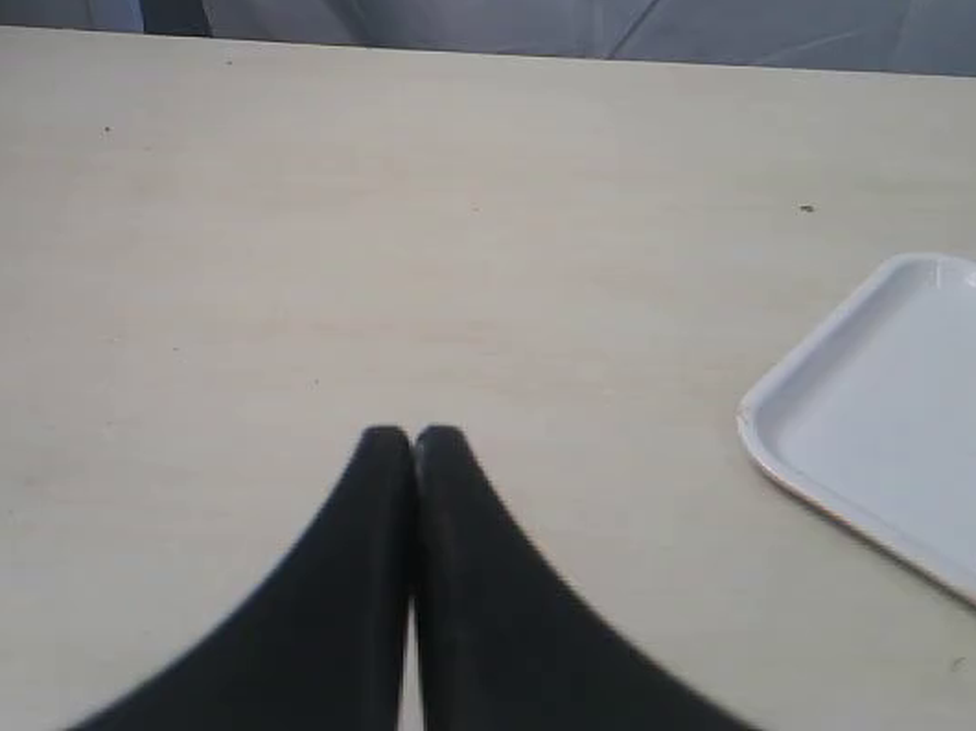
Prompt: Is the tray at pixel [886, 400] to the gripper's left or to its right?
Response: right

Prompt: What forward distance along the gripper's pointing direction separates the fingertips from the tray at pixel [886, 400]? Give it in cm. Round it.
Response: 22

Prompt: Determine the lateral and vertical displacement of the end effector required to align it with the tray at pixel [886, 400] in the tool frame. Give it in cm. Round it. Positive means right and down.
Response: [19, 12]

